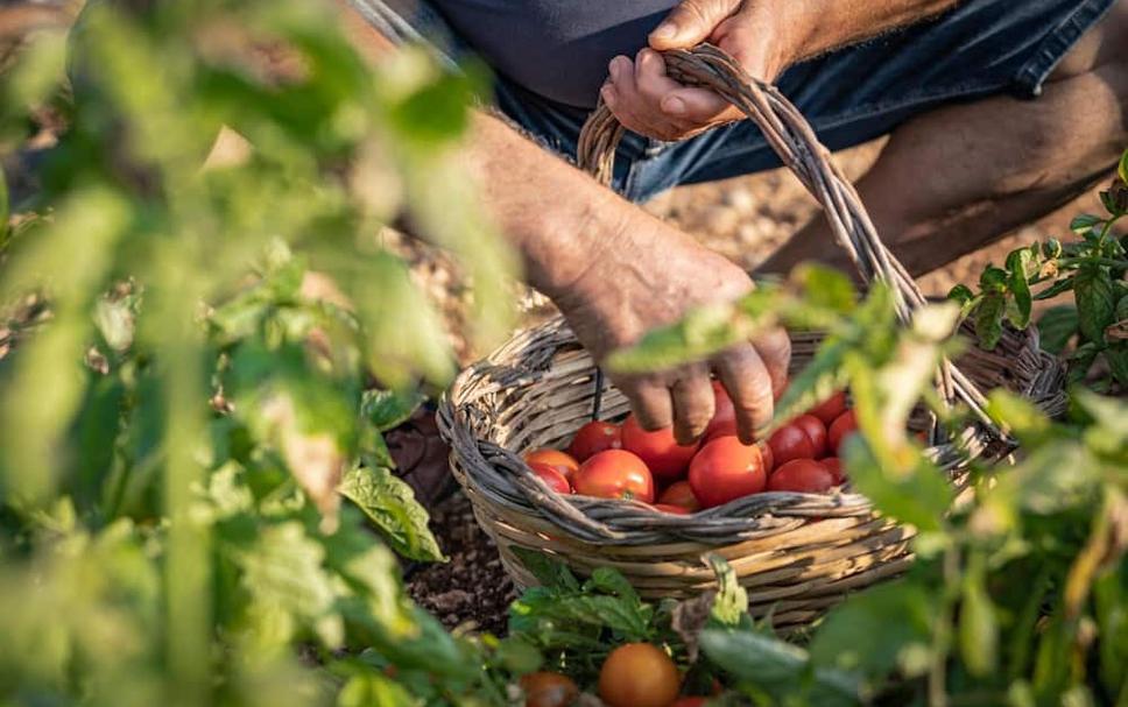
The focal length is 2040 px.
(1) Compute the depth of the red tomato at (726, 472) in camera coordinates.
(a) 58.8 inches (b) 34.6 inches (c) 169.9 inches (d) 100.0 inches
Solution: a
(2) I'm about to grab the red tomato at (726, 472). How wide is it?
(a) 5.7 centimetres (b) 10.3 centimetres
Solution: a
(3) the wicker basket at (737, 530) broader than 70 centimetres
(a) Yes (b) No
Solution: b
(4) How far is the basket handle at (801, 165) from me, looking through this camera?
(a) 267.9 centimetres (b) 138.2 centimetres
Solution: b
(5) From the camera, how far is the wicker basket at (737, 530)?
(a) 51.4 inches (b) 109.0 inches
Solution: a
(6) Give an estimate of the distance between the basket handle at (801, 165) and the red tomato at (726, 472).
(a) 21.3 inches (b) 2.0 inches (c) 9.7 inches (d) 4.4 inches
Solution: c
